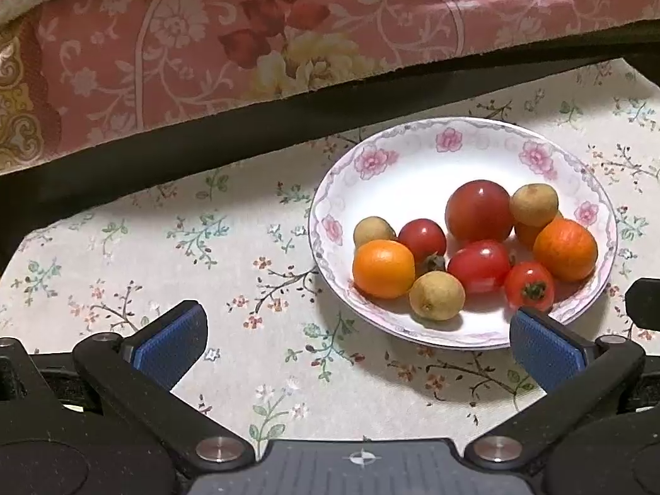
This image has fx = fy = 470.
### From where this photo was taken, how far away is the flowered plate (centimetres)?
Approximately 32.9 centimetres

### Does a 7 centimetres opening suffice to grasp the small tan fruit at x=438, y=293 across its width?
Yes

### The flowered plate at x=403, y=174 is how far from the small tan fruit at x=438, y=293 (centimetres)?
Approximately 11.6 centimetres

